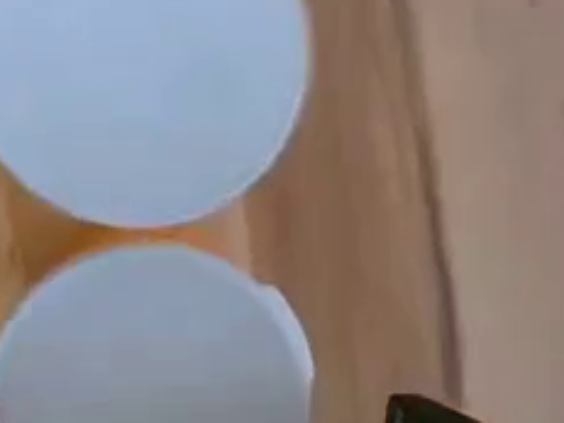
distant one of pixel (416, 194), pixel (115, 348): pixel (416, 194)
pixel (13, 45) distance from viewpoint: 97mm
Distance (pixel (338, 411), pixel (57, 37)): 115mm
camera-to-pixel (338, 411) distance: 182mm
